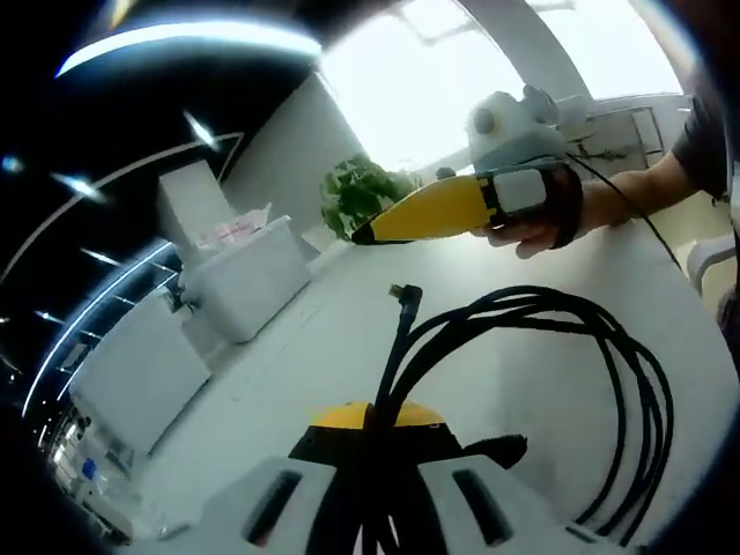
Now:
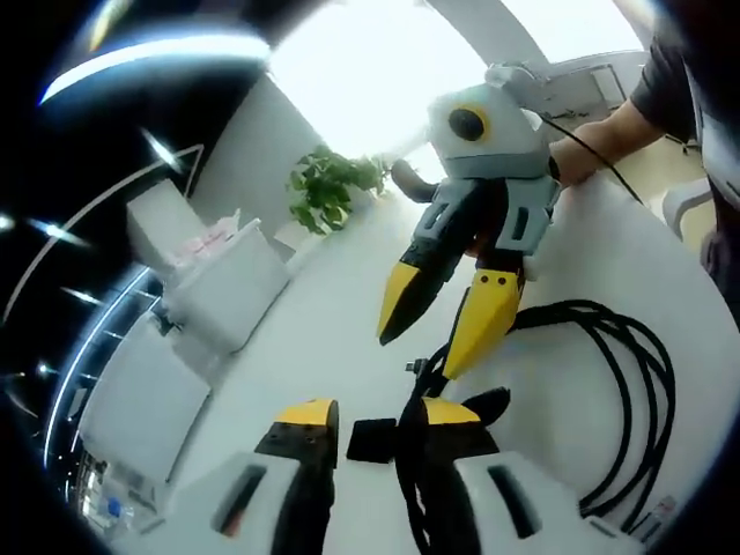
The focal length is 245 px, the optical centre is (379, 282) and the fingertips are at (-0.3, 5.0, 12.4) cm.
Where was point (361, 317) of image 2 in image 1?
[379, 331]
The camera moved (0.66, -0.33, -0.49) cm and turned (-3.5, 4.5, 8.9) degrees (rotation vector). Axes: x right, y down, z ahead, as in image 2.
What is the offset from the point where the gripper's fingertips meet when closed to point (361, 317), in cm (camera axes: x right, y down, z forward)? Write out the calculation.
In image 1: (379, 331)
Lens distortion: small
Without the rotation = (379, 331) rotated by (3.5, -4.5, -8.9) degrees = (366, 317)
Shift in x = 366 - 361 = 5 px, too small to triangulate
Estimated depth ≈ 31.6 cm
Right of the camera = (x - centre x) * depth / focal length = (361 - 379) * 31.6 / 245 = -2.3 cm
Down from the camera = (y - centre y) * depth / focal length = (317 - 282) * 31.6 / 245 = 4.5 cm
Offset = (right, down, depth) - fingertips = (-2.3, 4.5, 31.6) - (-0.3, 5.0, 12.4) = (-2.0, -0.5, 19.2) cm
Between the fingers? no
